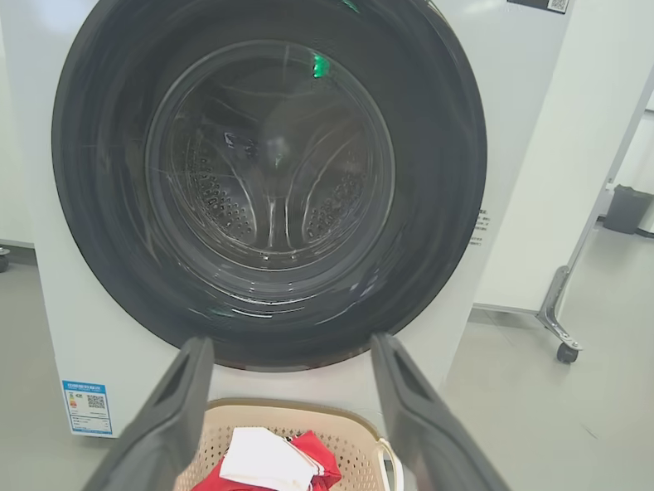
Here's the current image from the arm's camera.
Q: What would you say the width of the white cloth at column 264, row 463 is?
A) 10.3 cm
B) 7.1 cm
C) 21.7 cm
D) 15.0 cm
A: B
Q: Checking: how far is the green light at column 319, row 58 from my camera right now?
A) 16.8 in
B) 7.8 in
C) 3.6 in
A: A
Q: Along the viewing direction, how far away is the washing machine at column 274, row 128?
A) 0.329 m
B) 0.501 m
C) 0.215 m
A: B
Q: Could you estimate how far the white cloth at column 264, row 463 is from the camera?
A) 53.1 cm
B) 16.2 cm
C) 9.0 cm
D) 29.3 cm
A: A
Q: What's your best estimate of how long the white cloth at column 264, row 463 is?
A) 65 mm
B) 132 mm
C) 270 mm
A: B
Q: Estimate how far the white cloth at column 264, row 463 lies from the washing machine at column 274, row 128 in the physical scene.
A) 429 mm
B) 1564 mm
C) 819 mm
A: A
